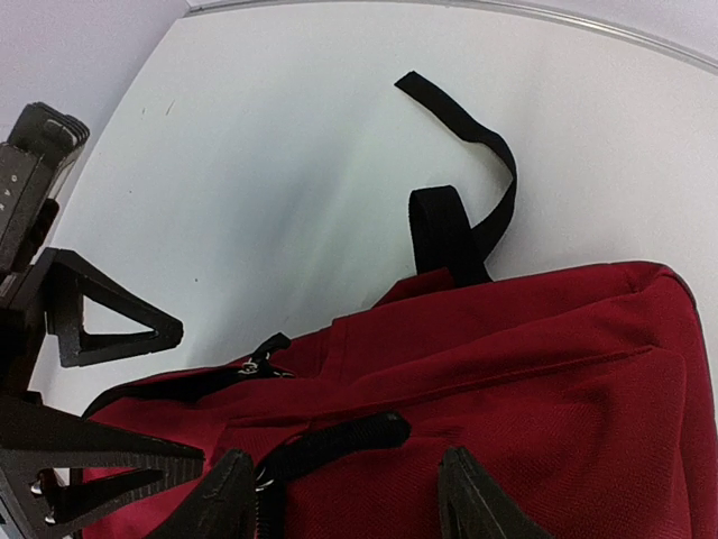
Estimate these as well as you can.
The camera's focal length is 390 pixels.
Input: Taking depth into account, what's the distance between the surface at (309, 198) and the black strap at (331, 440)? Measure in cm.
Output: The distance is about 25.0 centimetres.
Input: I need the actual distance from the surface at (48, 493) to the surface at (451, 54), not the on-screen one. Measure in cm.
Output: Close to 42.7 centimetres.
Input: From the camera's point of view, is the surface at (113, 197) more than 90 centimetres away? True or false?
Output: False.
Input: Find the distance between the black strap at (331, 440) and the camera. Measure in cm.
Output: About 11.5 centimetres from the camera.
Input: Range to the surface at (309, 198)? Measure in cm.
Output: Estimated at 33.4 centimetres.
